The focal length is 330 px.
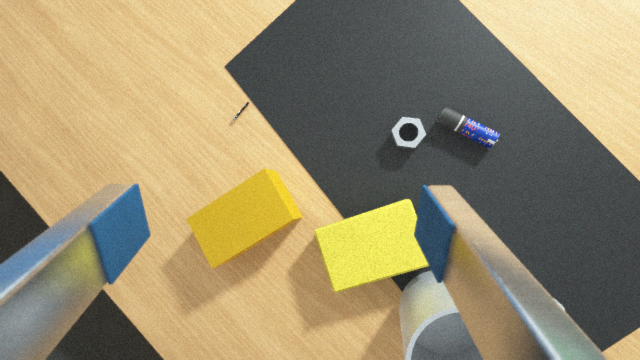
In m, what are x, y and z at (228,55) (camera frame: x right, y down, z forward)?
(-0.095, -0.130, 0.340)

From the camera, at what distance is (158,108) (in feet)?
1.160

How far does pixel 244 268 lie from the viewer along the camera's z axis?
326 millimetres

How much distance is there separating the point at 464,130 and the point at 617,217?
5.48 inches

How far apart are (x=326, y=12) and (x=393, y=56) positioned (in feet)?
0.265

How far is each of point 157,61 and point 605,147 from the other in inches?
17.10

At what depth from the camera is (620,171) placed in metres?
0.266

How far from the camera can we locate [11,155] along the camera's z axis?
390 mm

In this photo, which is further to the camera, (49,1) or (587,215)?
(49,1)

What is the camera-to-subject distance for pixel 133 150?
0.357 m

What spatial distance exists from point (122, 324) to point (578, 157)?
67.3 cm

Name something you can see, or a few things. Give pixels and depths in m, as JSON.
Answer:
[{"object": "battery", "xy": [468, 127], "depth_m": 0.277}, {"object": "mug", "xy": [440, 333], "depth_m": 0.283}, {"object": "nut", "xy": [413, 124], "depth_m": 0.288}, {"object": "bolt", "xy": [241, 111], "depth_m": 0.331}, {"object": "block", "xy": [243, 217], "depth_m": 0.293}, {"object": "sponge", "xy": [370, 246], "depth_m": 0.276}]

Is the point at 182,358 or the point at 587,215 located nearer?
the point at 587,215

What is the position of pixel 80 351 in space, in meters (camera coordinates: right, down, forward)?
(-0.345, 0.247, 0.470)

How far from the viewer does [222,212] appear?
0.297 metres

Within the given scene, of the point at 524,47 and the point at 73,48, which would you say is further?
the point at 73,48

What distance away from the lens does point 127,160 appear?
1.175 feet

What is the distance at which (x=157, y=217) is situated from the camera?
13.68 inches
